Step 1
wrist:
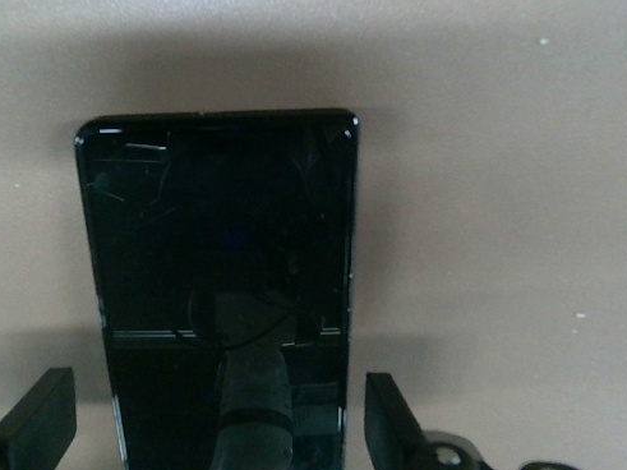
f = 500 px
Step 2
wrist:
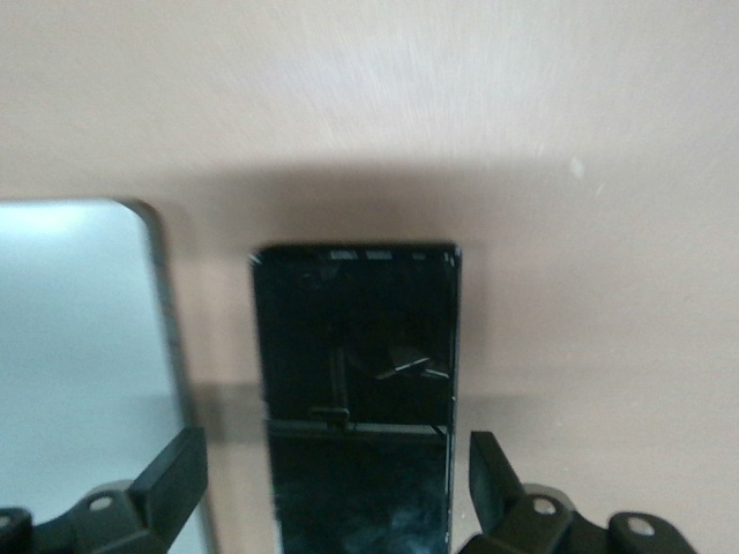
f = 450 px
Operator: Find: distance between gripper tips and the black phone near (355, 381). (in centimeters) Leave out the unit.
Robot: 2.9
